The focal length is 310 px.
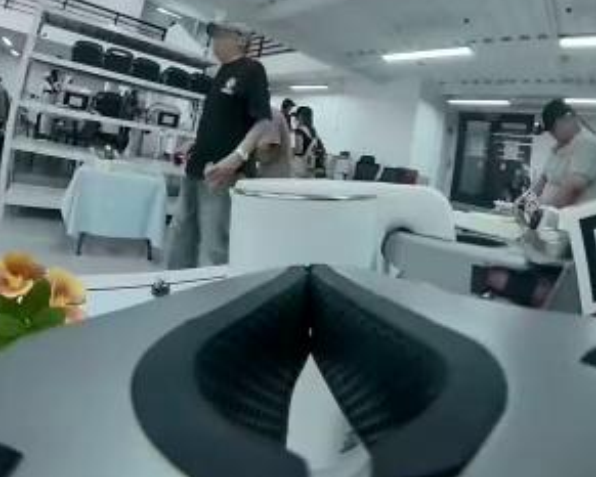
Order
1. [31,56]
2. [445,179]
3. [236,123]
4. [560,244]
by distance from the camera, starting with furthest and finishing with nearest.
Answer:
[445,179] > [31,56] > [236,123] > [560,244]

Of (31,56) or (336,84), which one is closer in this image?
(31,56)

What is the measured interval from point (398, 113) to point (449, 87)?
1.023 m

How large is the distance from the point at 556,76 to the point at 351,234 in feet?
17.954

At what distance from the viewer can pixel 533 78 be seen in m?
3.633

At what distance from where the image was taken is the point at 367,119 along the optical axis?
502.7 cm

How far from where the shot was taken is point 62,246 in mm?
2140

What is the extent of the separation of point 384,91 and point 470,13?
7.771 ft

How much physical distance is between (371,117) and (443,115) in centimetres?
127.4

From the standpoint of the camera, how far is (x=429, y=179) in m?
5.101

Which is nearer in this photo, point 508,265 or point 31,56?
point 508,265

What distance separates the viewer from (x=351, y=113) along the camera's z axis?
5.135 metres

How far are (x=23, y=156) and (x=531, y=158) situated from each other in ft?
24.527

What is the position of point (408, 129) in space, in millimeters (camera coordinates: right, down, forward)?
(1817, -1677, 4612)

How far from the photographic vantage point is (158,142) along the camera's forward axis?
5.472 m

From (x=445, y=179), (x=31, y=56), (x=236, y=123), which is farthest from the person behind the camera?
(x=445, y=179)

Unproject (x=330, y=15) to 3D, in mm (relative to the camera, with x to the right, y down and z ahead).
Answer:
(414, -2752, 3147)

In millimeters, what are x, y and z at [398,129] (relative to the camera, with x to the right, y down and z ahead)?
(1682, -1720, 4733)

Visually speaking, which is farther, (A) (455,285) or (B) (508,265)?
(A) (455,285)

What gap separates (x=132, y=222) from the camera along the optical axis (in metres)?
2.176

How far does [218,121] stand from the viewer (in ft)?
4.612

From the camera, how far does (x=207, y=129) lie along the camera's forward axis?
4.739ft

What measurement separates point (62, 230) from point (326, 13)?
146.84 inches
